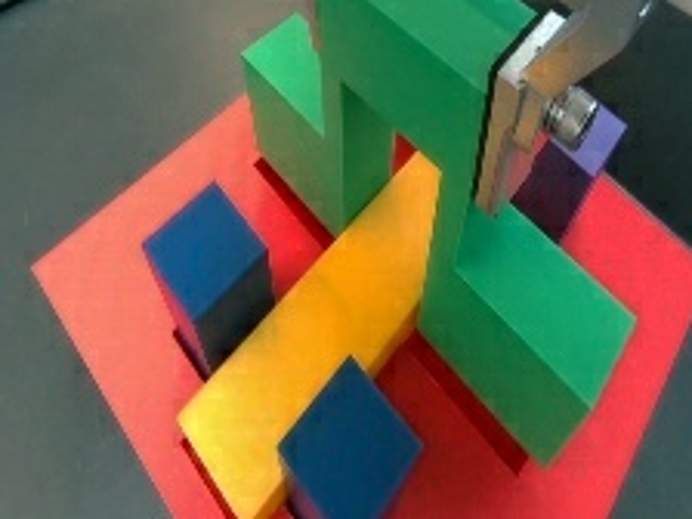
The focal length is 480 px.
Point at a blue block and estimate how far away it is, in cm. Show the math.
Pixel: (347, 461)
Edges: (287, 433), (393, 497)
Apparent size = √((393 − 287)² + (497 − 433)²) = 124 px
Actual size ≈ 3.3 cm
Depth = focal length × actual size / apparent size = 480 × 3.3 / 124 = 12.8 cm
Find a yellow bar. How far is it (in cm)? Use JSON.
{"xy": [359, 298], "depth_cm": 18.8}
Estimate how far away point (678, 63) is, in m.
0.286
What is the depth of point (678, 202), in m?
0.312
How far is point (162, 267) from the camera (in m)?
0.157
